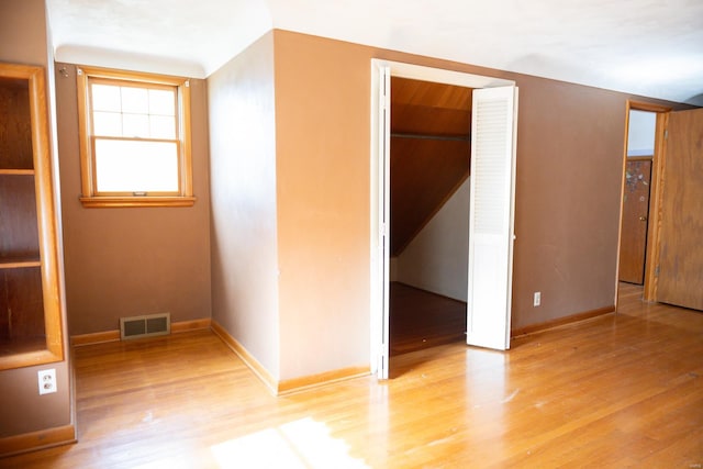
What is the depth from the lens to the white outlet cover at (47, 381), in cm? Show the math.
Opposite edges: (47, 369), (47, 394)
Physical span across the view ≈ 12.7 cm
Apparent span = 394 - 369 = 25 px
Focal length ≈ 460 px
Depth = focal length · physical span / apparent span = 460 · 12.7 / 25 = 233.7 cm
